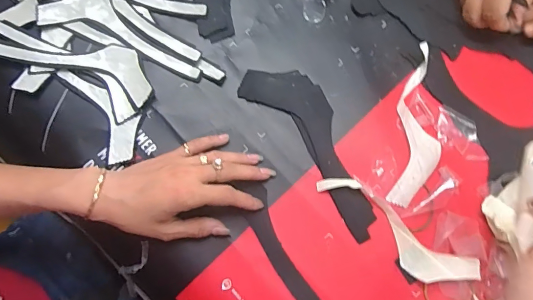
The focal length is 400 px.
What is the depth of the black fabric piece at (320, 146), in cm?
40.9
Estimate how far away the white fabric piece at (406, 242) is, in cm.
38.8
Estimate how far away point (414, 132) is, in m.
0.410
